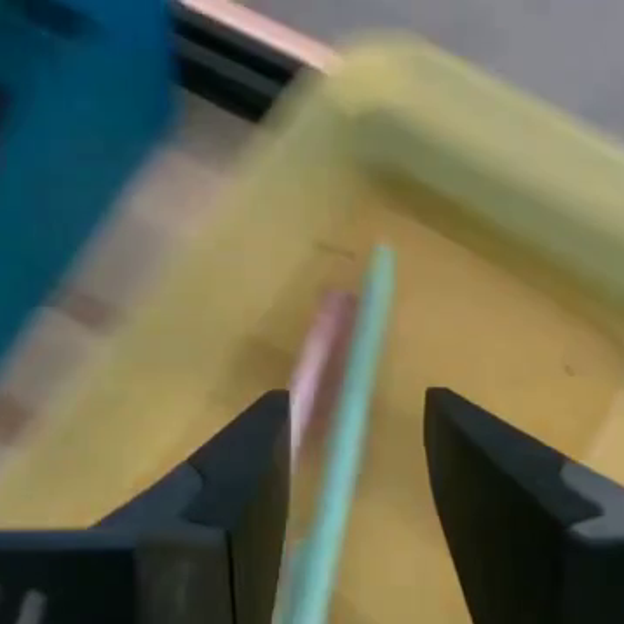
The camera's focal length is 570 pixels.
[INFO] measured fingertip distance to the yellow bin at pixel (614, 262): 4.1 in
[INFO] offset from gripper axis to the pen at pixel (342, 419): left: 0.0 in / down: 1.3 in
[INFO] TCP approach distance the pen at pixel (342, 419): 2.1 in
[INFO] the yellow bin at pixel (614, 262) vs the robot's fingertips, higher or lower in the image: higher
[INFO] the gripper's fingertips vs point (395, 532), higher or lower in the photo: higher
